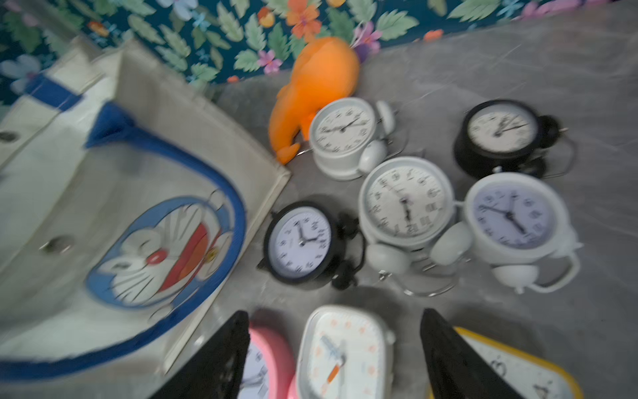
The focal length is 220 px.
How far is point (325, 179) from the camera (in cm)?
36.2
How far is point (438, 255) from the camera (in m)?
0.209
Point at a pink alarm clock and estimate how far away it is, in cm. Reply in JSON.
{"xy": [269, 366], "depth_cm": 23.9}
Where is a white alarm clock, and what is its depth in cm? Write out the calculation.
Location: (349, 143)
Edges: (345, 179), (356, 97)
Apparent size = √((356 - 345)² + (179 - 97)²) = 83 px
Real size ≈ 11.2 cm
Distance from the camera = focal length × real size / apparent size = 220 × 11.2 / 83 = 29.7 cm
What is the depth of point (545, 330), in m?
0.204
